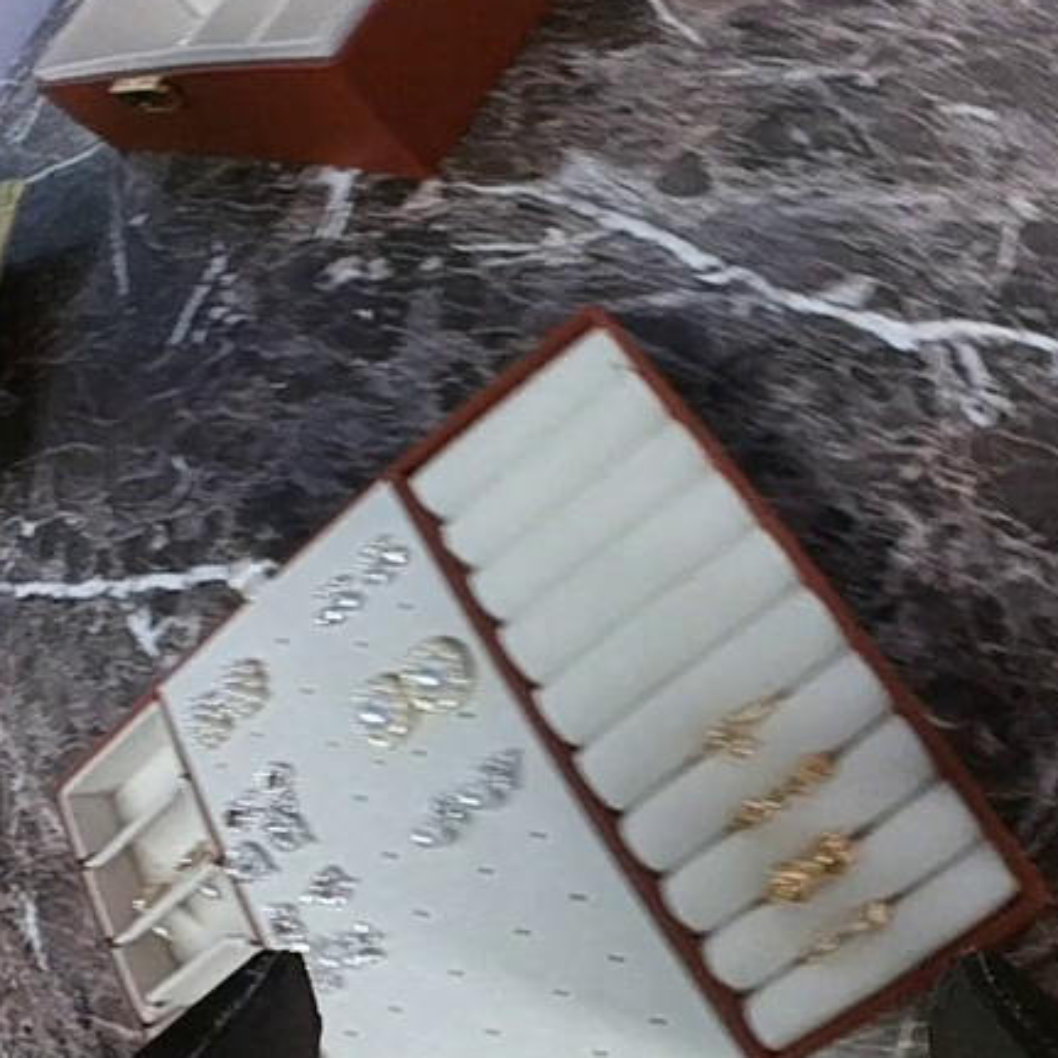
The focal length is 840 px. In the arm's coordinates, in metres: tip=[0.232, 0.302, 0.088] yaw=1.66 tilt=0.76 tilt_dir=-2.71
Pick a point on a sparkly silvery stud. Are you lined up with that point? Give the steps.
Sparkly silvery stud: at (438, 676)
Going straight down, the gripper lands at: (716, 935)
Error right in the image: about -0.058 m
Error up in the image: about 0.050 m
Image right, in the arm's axes = (cos(yaw), sin(yaw)) = (cos(1.66), sin(1.66)) = (-0.089, 0.996)
Image up, in the arm's axes = (-sin(yaw), cos(yaw)) = (-0.996, -0.089)
Move = error right * image right + error up * image up = -0.058 * (-0.089, 0.996) + 0.050 * (-0.996, -0.089) = (-0.045, -0.062) m
Goal = tip + move = (0.232, 0.302) + (-0.045, -0.062) = (0.187, 0.240) m
Distance to move = sqrt((-0.045)^2 + (-0.062)^2) = 0.077 m
Lined up (within 0.02 m)? 0.077 >= 0.02, so no
